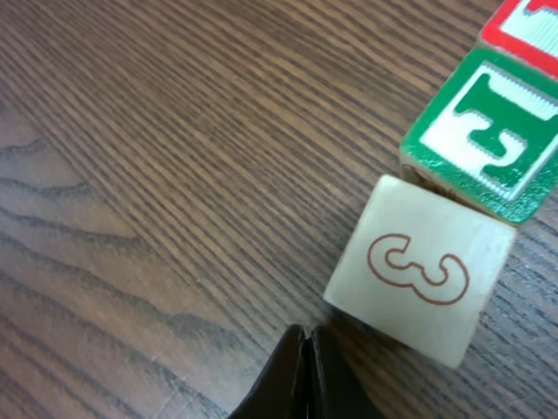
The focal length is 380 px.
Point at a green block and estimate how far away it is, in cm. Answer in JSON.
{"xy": [507, 126], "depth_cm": 7.8}
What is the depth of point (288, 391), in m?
0.062
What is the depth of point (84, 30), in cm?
15.4
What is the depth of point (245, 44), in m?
0.134
